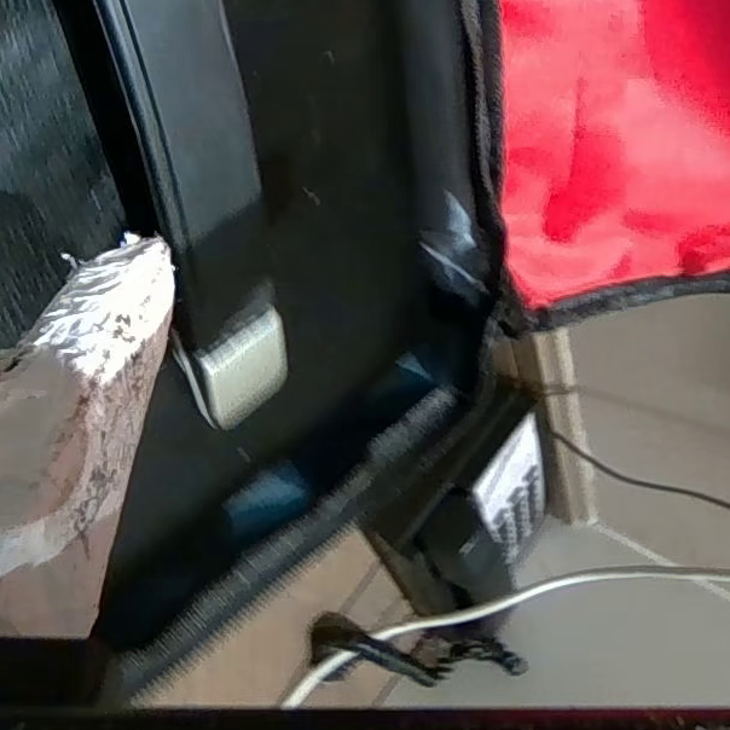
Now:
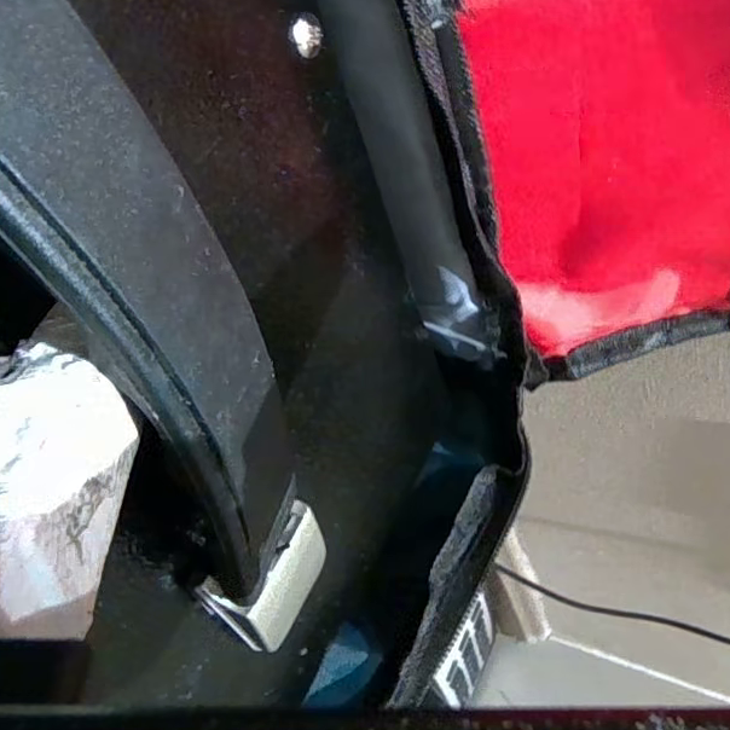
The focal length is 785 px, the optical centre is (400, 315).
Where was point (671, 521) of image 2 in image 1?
[720, 403]
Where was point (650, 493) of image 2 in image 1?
[704, 372]
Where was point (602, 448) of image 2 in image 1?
[666, 323]
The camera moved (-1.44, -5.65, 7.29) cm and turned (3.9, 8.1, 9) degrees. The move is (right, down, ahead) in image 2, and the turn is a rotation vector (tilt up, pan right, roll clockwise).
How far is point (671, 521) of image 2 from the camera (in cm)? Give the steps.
Same point in image 1: (720, 403)
Lens distortion: small
With the camera's turn undone = (720, 403) rotated by (-3.9, -8.1, -9) degrees = (612, 411)
Shift in y = 411 - 521 = -110 px
Pixels from centre = 411 - 315 = 96 px
Depth = (focal length × move down - pixels from centre × move ahead) / shift = (785 × (-5.65) - 96 × 7.29) / (-110) = (-4435.25 - 699.84) / (-110) = -5135.09 / (-110) = 46.7 cm
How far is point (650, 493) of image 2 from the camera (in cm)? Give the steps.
Same point in image 1: (704, 372)
Lens distortion: small
With the camera's turn undone = (704, 372) rotated by (-3.9, -8.1, -9) degrees = (593, 384)
Shift in y = 384 - 493 = -109 px
Pixels from centre = 384 - 315 = 69 px
Depth = (focal length × move down - pixels from centre × move ahead) / shift = (785 × (-5.65) - 69 × 7.29) / (-109) = (-4435.25 - 503.01) / (-109) = -4938.26 / (-109) = 45.3 cm
